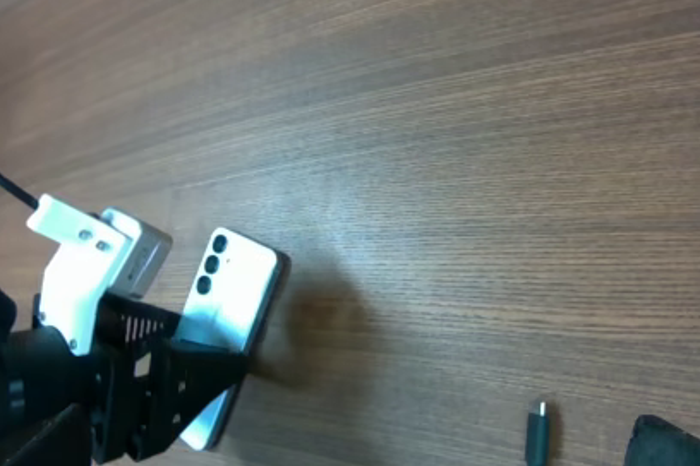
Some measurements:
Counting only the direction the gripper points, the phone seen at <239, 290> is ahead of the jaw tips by 0.256 m.
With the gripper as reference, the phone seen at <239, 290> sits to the left.
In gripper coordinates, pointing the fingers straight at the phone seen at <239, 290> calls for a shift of 0.082 m left and 0.118 m down.
